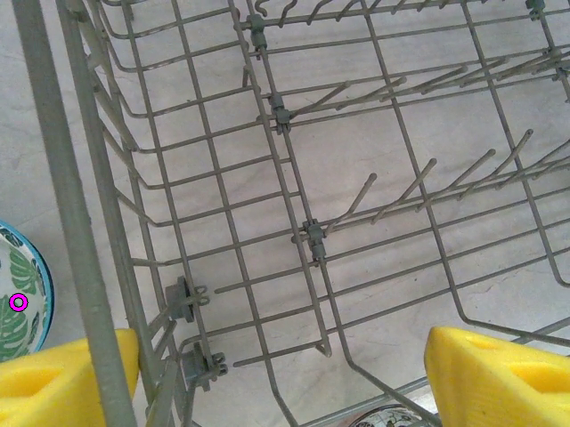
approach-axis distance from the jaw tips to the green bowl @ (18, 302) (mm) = 124
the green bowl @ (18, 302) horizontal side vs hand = left
